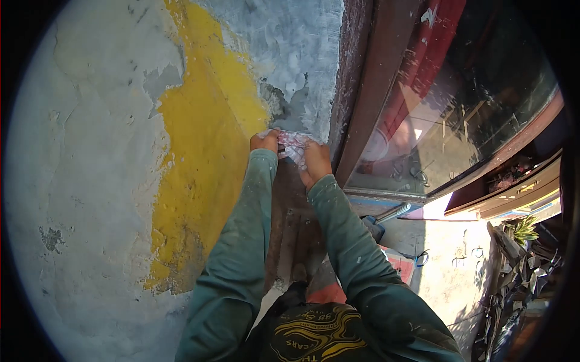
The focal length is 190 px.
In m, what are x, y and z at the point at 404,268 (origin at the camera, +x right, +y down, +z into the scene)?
(0.647, 0.482, 0.822)

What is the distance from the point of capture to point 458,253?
1083 millimetres

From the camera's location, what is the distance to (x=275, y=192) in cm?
96.1

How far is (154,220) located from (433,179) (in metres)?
1.890

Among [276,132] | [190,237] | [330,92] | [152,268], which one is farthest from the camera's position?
[276,132]

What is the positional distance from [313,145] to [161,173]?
0.925ft

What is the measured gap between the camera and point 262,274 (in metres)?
0.319

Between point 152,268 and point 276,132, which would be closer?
point 152,268

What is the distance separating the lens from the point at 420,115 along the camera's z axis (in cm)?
163.8

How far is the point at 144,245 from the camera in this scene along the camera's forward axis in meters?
0.178

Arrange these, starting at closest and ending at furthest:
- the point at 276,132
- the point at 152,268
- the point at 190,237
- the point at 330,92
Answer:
1. the point at 152,268
2. the point at 190,237
3. the point at 330,92
4. the point at 276,132

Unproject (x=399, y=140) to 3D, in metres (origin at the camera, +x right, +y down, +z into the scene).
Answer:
(1.023, -0.398, 1.487)

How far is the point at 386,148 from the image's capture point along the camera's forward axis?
41.38 inches

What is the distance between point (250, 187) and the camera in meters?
0.337

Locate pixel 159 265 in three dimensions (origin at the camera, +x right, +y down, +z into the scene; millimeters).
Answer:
(-189, 121, 202)

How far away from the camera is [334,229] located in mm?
332

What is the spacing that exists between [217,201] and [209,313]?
0.238 meters

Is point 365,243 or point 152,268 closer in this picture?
point 152,268

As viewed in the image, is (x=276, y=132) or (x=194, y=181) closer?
(x=194, y=181)

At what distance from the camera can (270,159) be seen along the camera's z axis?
0.360 m

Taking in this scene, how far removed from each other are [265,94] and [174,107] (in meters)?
0.193

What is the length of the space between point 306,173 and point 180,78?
11.43 inches

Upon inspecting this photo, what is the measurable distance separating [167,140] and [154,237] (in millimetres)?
135
